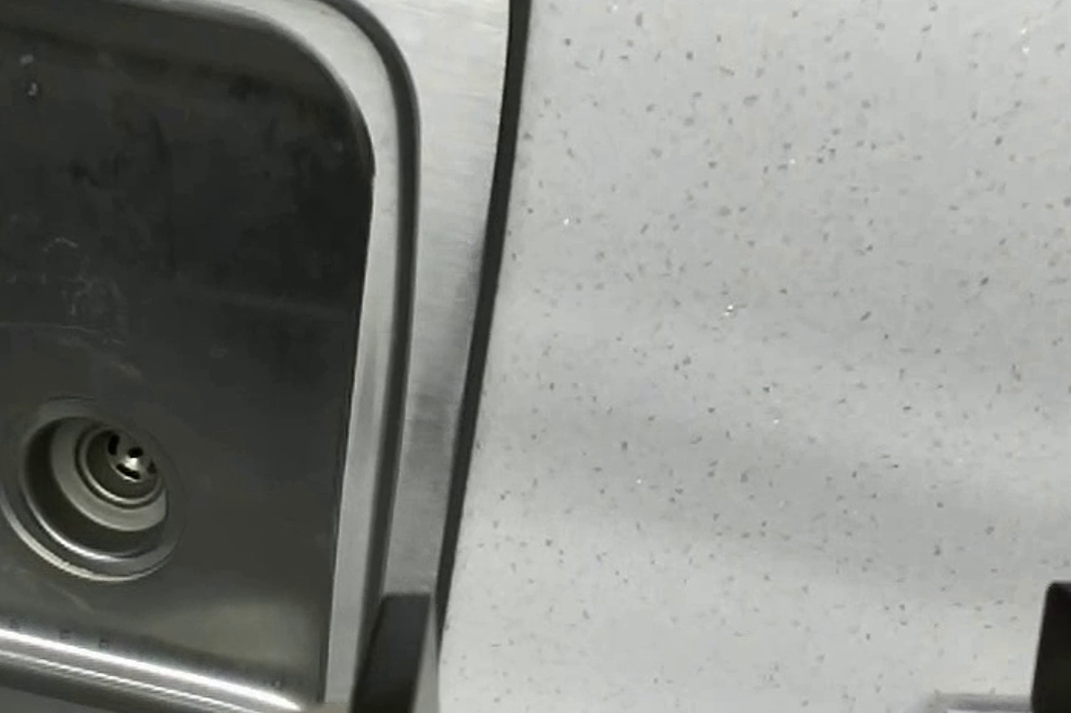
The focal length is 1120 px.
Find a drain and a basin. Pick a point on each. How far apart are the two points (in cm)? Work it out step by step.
Drain: pixel (82, 489), depth ≈ 67.6 cm
Basin: pixel (14, 235), depth ≈ 57.0 cm
Offset in the image plane ≈ 12.8 cm
Depth offset = 67.6 - 57.0 = 10.6 cm
Total distance = √(offset in the image plane² + depth offset²) = √(12.8² + 10.6²) = 16.6 cm
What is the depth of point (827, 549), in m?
0.442
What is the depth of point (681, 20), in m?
0.360
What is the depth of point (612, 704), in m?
0.493
